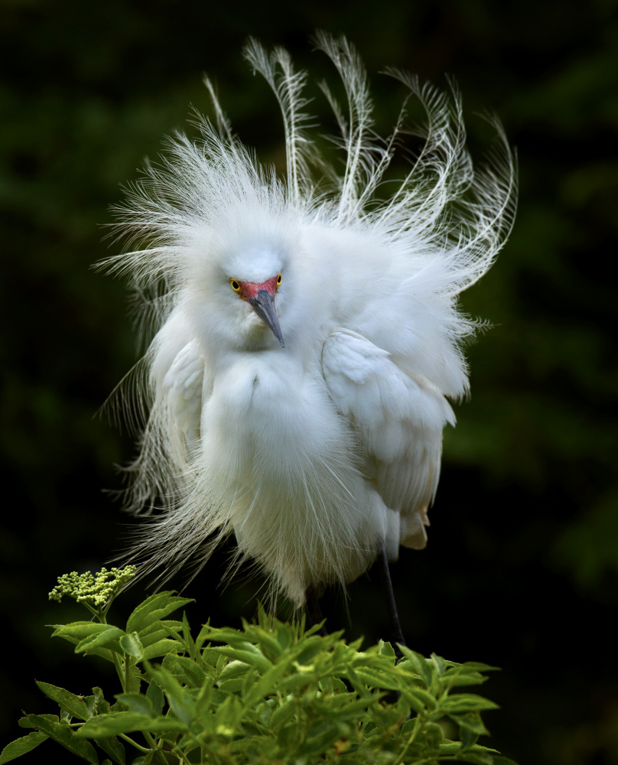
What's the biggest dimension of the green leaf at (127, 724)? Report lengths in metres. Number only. 0.080
